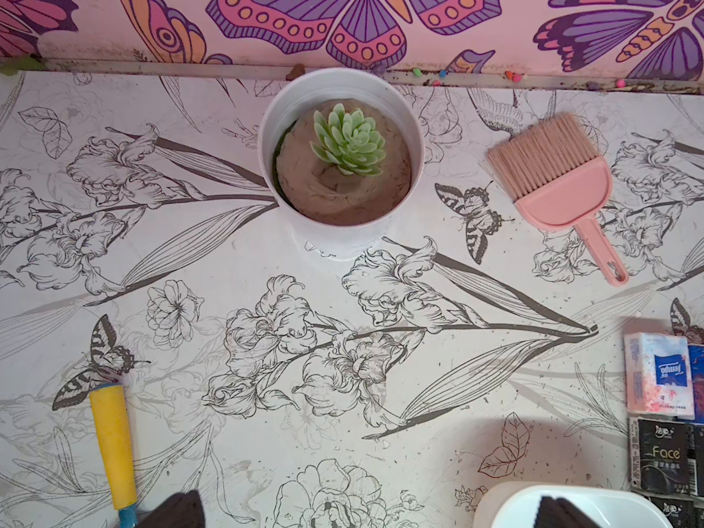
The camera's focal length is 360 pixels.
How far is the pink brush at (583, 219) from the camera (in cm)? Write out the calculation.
Physical size: about 19.6 cm
Opposite edges: (527, 130), (624, 284)
Size in pixels = sqrt((624 - 527)^2 + (284 - 130)^2) = 182 px
Depth = focal length * physical size / size in pixels = 360 * 19.6 / 182 = 38.8 cm
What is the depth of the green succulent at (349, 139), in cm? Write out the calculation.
Physical size: about 5.2 cm
Opposite edges: (317, 136), (384, 143)
Size in pixels = sqrt((384 - 317)^2 + (143 - 136)^2) = 67 px
Depth = focal length * physical size / size in pixels = 360 * 5.2 / 67 = 27.9 cm
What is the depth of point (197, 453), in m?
0.337
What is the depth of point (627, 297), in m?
0.395
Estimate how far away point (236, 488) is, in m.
0.334
